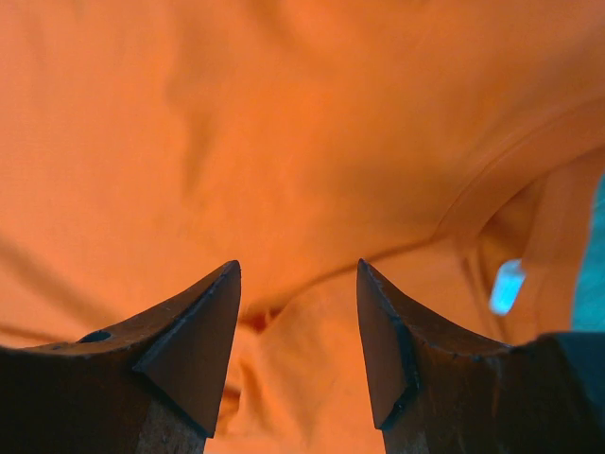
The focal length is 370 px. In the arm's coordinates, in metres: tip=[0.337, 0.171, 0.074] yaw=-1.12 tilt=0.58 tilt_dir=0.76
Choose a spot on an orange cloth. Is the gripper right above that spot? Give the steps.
Orange cloth: at (295, 139)
Where the gripper would land: (322, 224)
Gap right in the image ~ -0.014 m
Gap up in the image ~ 0.046 m
Image right, in the arm's axes = (cos(yaw), sin(yaw)) = (cos(-1.12), sin(-1.12)) = (0.436, -0.900)
Image up, in the arm's axes = (-sin(yaw), cos(yaw)) = (0.900, 0.436)
Move = gap right * image right + gap up * image up = -0.014 * (0.436, -0.900) + 0.046 * (0.900, 0.436) = (0.035, 0.033) m
Target = tip + move = (0.337, 0.171) + (0.035, 0.033) = (0.372, 0.204) m
Length of the move = sqrt(0.035**2 + 0.033**2) = 0.048 m
Lined up (within 0.02 m)? 0.048 >= 0.02, so no
